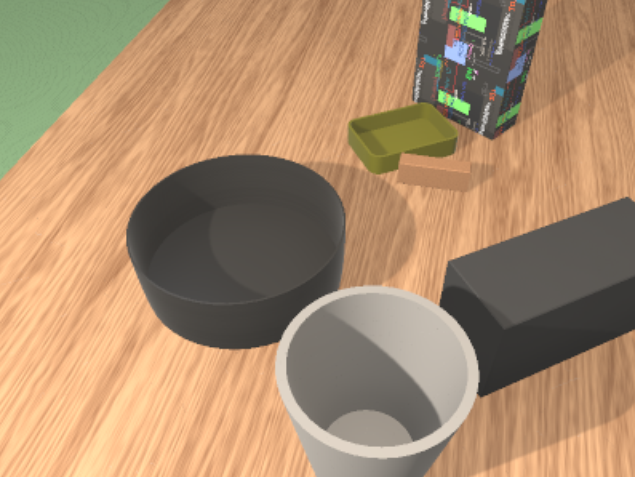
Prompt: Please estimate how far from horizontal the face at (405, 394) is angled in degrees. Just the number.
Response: 81

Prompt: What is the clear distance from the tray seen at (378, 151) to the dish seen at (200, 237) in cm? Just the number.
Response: 7.7

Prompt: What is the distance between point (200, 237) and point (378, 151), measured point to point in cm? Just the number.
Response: 18.0

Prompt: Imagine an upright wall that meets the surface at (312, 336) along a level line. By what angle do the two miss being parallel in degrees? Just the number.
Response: 8

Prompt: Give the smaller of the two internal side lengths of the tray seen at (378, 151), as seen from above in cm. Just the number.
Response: 5.7

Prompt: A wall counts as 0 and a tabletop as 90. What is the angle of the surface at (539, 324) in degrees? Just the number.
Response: 1

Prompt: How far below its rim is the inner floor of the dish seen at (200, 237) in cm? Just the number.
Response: 4.7

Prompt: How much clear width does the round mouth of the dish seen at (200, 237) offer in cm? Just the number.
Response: 14.5

